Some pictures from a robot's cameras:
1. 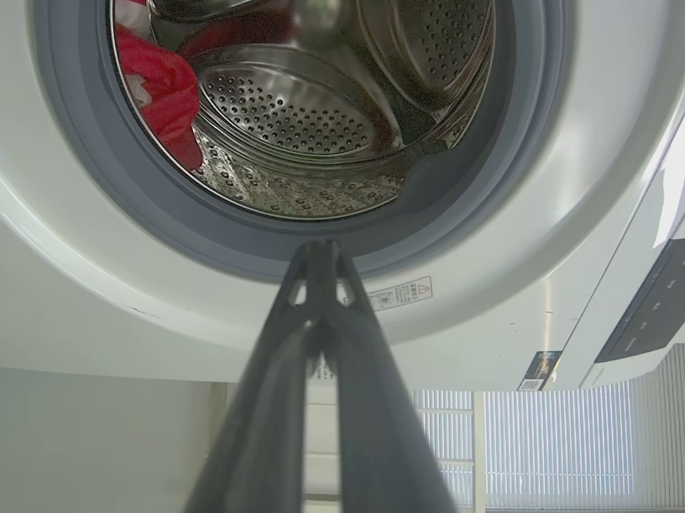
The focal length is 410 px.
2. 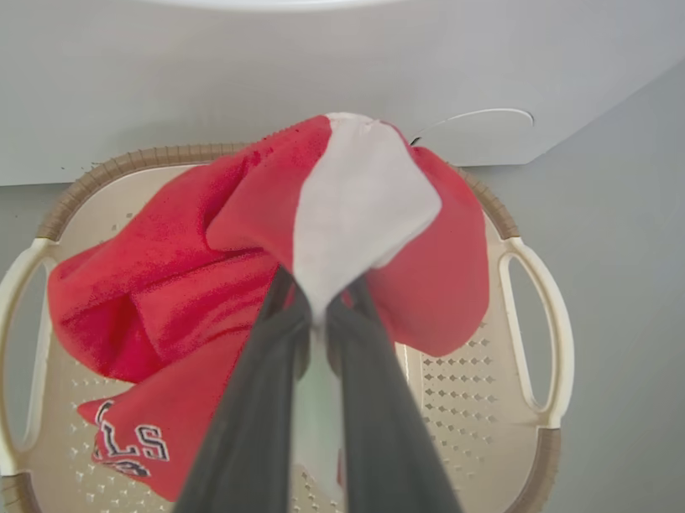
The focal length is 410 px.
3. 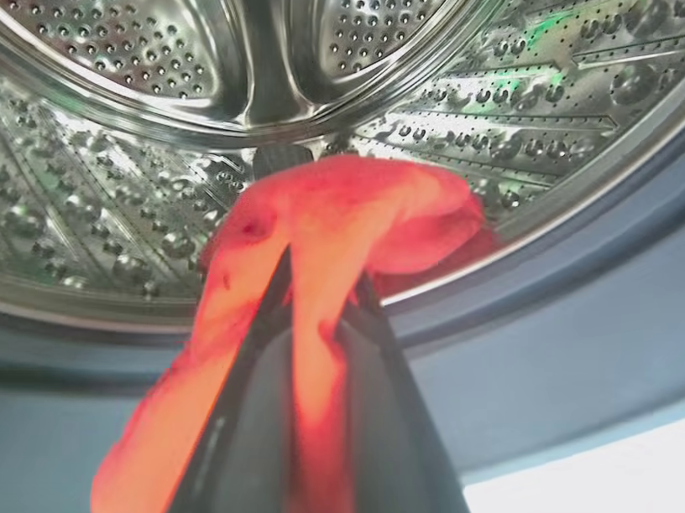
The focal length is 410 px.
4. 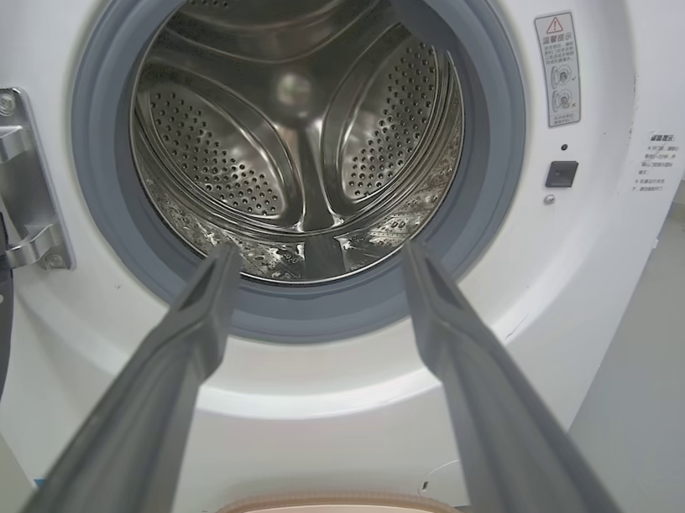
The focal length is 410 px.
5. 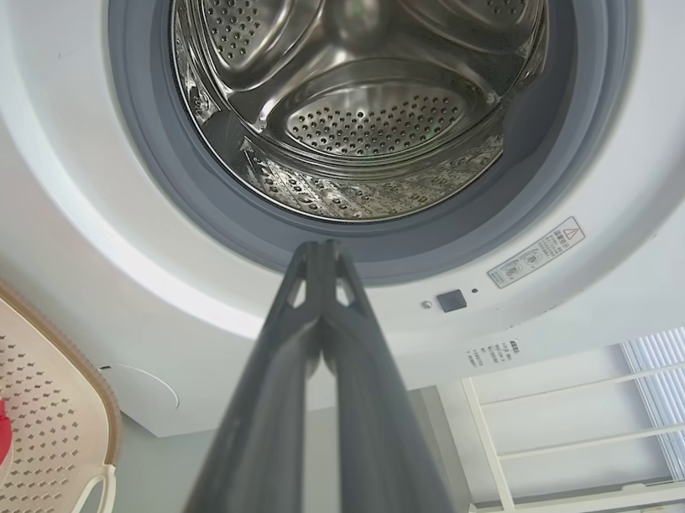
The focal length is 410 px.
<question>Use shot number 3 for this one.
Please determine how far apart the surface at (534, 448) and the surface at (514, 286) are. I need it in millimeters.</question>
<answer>Around 72 mm, point to point.</answer>
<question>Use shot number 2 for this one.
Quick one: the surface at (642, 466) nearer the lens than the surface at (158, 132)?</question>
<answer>no</answer>
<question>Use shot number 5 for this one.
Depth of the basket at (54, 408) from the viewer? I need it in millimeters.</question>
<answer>411 mm from the camera.</answer>
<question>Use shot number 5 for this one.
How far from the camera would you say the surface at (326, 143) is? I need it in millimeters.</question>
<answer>I'd say 735 mm.</answer>
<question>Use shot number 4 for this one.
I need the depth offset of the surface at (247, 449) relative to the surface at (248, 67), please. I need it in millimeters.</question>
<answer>Approximately -192 mm.</answer>
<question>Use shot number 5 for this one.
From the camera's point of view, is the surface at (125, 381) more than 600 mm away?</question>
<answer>no</answer>
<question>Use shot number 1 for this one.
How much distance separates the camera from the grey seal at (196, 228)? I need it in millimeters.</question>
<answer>It's 355 mm away.</answer>
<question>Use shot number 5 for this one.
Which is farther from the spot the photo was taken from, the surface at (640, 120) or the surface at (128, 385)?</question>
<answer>The surface at (128, 385) is further.</answer>
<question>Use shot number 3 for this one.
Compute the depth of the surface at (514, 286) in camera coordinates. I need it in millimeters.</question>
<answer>It's about 206 mm away.</answer>
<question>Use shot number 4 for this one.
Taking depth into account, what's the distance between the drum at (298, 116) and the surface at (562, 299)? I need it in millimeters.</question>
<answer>They're about 507 mm apart.</answer>
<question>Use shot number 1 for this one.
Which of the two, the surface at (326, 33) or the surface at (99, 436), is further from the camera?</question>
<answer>The more distant is the surface at (99, 436).</answer>
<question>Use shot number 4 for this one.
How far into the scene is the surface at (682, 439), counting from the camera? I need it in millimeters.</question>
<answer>686 mm from the camera.</answer>
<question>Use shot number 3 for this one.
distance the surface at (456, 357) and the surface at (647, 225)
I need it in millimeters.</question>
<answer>I get 99 mm.</answer>
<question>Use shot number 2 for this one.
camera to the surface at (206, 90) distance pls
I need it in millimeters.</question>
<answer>It's 251 mm away.</answer>
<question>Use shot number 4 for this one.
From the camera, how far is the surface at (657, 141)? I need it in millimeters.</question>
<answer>Estimated at 313 mm.</answer>
